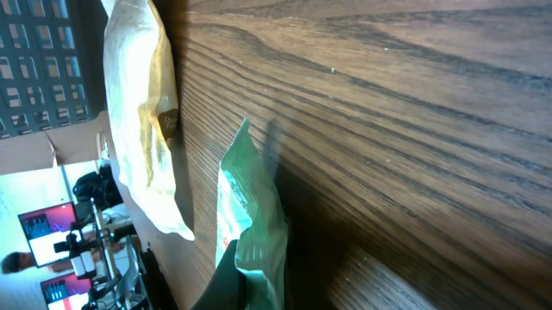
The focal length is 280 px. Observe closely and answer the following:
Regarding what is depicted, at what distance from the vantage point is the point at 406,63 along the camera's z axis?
2.81 inches

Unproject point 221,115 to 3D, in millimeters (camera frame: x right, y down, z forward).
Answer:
(-30, -22, 161)

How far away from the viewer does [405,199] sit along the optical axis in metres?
0.079

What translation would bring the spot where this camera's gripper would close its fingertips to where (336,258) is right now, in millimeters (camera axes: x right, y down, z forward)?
(24, 5, 11)

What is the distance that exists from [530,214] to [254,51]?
0.108 meters

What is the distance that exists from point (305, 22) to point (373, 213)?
0.068m

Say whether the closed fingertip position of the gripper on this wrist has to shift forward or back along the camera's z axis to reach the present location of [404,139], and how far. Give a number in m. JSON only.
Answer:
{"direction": "back", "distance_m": 0.019}

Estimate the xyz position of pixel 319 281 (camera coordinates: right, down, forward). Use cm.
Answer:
(1.9, 5.4, 11.7)

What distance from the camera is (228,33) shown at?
13.8cm

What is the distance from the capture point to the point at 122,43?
0.195m

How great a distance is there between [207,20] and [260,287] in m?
0.138

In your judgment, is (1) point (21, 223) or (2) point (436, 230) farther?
(1) point (21, 223)

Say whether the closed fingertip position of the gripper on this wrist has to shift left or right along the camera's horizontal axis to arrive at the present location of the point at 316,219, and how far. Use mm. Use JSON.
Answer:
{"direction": "right", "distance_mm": 17}

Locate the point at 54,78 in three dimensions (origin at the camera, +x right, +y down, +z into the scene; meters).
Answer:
(-0.290, -0.099, 0.366)

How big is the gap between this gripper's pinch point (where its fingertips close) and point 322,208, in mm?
26

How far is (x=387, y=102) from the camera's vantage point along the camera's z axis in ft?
0.255

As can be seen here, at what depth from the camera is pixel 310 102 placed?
0.102 meters

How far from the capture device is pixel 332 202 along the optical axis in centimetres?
10.2

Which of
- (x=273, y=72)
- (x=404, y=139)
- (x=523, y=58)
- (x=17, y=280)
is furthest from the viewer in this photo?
(x=17, y=280)

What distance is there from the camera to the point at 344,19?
8.4 centimetres

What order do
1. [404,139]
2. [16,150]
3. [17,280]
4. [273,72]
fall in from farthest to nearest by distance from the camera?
[17,280] > [16,150] > [273,72] > [404,139]

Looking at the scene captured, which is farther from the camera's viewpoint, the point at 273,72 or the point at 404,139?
the point at 273,72

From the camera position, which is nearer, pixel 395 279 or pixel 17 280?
pixel 395 279

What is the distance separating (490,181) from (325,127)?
50mm

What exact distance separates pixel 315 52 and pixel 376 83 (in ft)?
0.087

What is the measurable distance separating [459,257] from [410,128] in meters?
0.035

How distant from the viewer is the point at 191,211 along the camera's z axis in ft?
0.784
